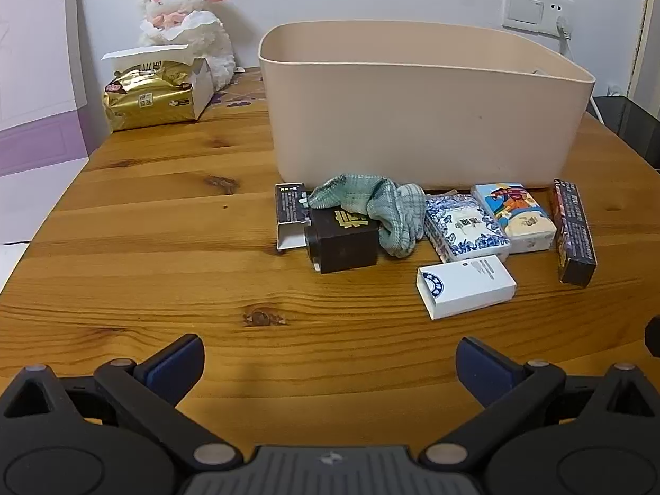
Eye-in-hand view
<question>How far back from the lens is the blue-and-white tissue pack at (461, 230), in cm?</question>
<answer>roughly 27.0 cm</answer>
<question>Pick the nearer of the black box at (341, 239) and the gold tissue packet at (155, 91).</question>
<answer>the black box</answer>
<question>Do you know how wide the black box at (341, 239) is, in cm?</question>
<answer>roughly 4.7 cm</answer>
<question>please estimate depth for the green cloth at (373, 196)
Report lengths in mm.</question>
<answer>roughly 255 mm</answer>
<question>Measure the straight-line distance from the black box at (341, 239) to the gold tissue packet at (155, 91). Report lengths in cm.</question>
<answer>roughly 36.4 cm</answer>
